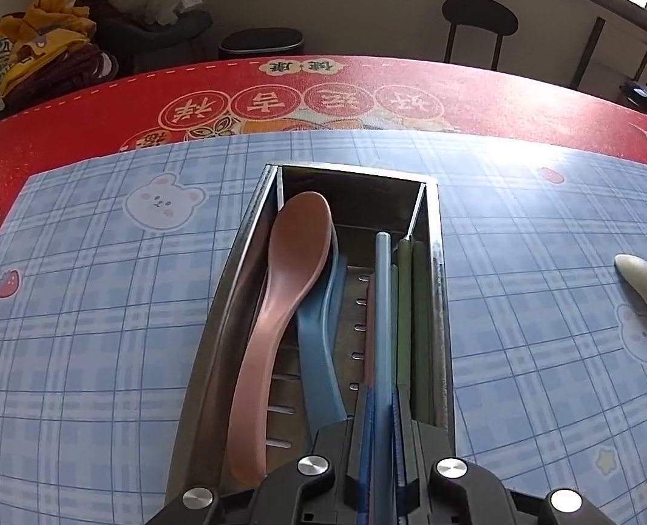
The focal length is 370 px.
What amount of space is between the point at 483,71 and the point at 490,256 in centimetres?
37.6

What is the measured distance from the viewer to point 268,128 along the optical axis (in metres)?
0.309

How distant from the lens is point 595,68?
3.496 feet

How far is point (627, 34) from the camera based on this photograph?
91.6 centimetres

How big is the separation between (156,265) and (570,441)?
0.820 ft

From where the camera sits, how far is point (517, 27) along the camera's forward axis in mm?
890

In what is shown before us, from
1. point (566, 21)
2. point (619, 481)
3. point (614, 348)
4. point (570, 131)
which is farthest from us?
point (566, 21)

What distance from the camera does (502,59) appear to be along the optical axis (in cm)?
108.1

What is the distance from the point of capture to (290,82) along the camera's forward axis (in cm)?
37.4

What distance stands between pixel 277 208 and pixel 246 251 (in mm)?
54

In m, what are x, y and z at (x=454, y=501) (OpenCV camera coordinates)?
(0.027, 0.052, 0.065)

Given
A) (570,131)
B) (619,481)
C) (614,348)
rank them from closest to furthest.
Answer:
(619,481)
(614,348)
(570,131)

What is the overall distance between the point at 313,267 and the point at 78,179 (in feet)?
0.796

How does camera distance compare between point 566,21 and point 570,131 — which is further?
point 566,21

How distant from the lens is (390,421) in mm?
107

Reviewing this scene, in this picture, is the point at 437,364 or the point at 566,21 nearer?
the point at 437,364

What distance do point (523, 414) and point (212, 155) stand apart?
27.7cm

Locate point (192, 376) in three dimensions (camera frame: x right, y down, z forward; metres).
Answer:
(-0.049, 0.040, 0.126)

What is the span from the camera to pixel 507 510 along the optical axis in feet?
0.182

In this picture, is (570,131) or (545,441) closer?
(545,441)

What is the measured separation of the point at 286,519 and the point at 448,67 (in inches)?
20.75

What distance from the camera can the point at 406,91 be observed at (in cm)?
37.3

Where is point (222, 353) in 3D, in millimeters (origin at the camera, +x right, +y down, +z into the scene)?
(-40, 35, 140)
